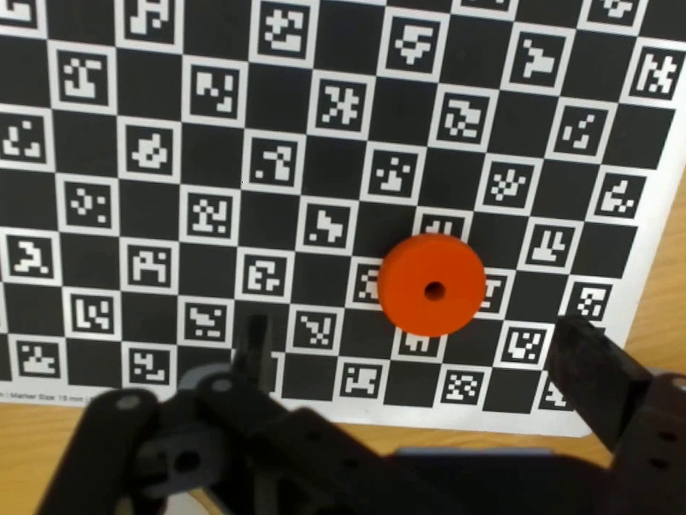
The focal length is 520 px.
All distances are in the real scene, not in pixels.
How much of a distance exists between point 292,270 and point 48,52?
10.2cm

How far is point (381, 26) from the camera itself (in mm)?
161

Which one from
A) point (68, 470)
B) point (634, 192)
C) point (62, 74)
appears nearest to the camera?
point (68, 470)

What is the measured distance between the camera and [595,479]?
0.289 feet

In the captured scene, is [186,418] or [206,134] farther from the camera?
[206,134]

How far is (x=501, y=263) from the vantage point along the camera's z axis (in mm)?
191

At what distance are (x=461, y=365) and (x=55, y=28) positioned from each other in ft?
0.59

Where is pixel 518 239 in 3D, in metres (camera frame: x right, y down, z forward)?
(0.062, -0.006, 0.189)

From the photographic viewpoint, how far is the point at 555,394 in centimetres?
21.3

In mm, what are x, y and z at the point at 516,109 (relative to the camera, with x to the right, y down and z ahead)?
(56, -48, 173)

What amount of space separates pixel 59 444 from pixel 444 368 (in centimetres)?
15.6

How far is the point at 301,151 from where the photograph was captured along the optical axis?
0.561 ft

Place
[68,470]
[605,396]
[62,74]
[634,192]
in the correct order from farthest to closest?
[634,192] → [62,74] → [605,396] → [68,470]

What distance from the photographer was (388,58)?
164mm

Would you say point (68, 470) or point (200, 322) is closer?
point (68, 470)

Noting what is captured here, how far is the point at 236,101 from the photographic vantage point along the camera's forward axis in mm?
164

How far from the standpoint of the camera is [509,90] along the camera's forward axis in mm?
171

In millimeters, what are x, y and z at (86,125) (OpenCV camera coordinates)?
(-81, -42, 162)

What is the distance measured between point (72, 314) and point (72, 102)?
73 mm

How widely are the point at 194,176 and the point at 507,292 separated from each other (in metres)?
0.12

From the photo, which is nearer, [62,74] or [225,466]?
[225,466]

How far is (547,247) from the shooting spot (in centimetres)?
19.1

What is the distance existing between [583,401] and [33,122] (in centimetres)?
18.1
